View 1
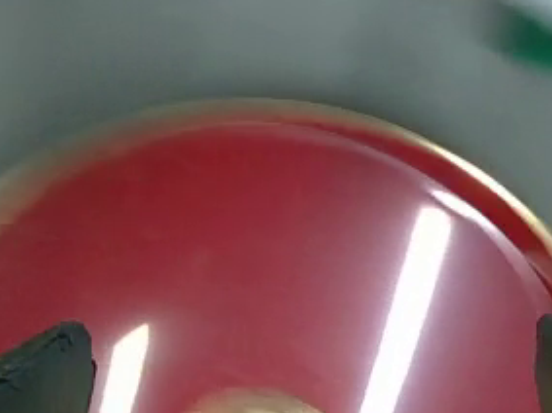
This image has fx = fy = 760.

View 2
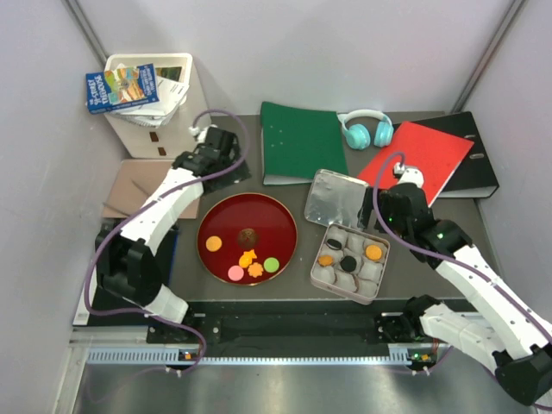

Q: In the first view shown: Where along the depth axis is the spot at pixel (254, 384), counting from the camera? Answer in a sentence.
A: Its depth is about 30.8 cm.
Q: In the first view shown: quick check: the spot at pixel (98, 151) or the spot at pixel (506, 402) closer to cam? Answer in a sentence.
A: It looks like the spot at pixel (98, 151) is nearer.
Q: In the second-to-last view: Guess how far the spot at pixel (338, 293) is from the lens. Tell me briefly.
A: 30.5 cm from the camera.
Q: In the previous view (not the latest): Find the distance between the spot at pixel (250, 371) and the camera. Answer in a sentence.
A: That's 30.6 cm.
